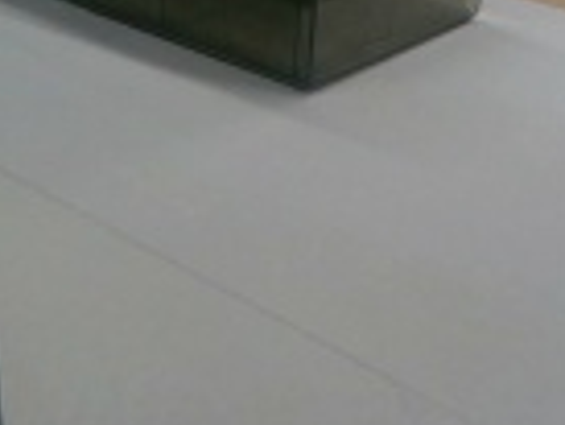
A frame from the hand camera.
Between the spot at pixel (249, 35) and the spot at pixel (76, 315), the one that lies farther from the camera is the spot at pixel (249, 35).
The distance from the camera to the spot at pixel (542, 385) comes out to 0.22 metres.
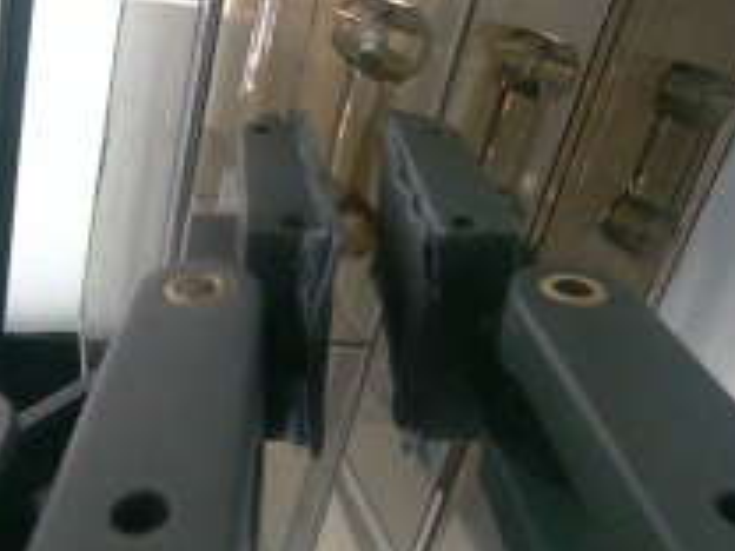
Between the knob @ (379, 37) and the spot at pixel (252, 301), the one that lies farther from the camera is the knob @ (379, 37).
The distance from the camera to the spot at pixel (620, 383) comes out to 0.07 metres.
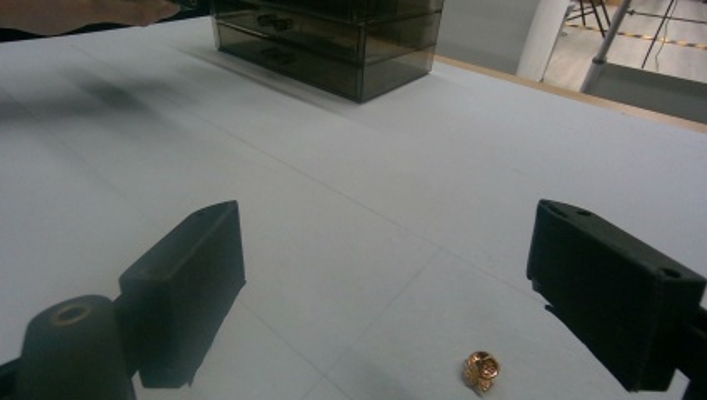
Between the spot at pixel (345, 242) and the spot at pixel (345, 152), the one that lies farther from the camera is the spot at pixel (345, 152).
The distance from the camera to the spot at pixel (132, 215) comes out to 0.20 metres.
